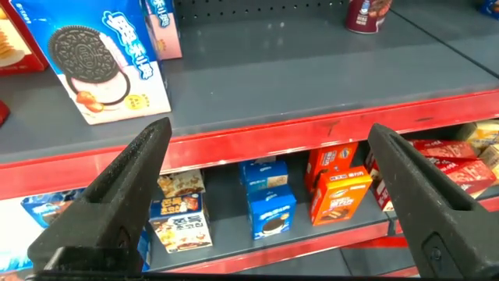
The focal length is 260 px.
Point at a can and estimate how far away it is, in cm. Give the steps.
Pixel: (368, 11)
Edges: (347, 16), (384, 16)
Apparent size = 384 - 347 = 37 px
Physical size ≈ 5.9 cm
Depth = focal length · physical size / apparent size = 260 · 5.9 / 37 = 41.5 cm
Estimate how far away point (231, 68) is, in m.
0.362
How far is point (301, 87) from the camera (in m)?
0.334
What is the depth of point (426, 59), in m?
0.382
